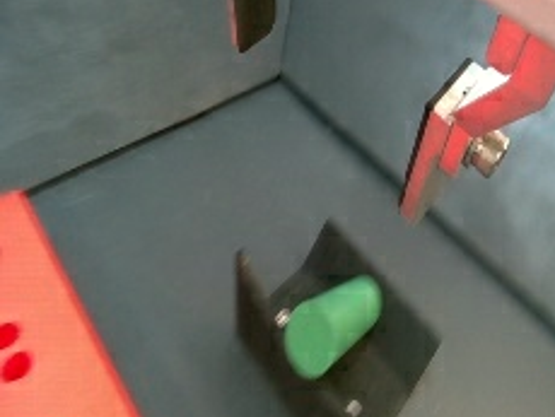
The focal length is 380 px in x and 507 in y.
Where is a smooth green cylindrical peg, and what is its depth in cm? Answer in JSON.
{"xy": [326, 324], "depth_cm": 21.9}
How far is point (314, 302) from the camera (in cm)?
22.6
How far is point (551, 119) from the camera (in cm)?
37.3
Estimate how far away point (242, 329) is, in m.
0.29
